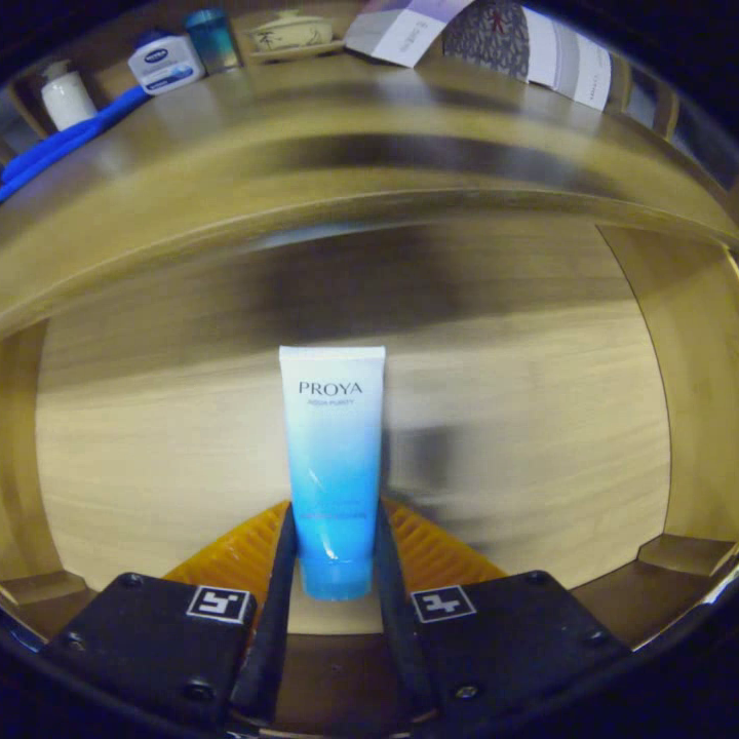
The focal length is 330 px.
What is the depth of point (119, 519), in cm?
16.1
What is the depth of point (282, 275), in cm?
20.1
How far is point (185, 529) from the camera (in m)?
0.156
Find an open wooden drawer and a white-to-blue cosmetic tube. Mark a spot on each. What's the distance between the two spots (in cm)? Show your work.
Open wooden drawer: at (516, 431), depth ≈ 15.1 cm
White-to-blue cosmetic tube: at (333, 452), depth ≈ 11.9 cm
Gap in the image plane ≈ 9.4 cm
Depth gap = 15.1 - 11.9 = 3.2 cm
Distance = √(gap in the image plane² + depth gap²) = √(9.4² + 3.2²) = 9.9 cm
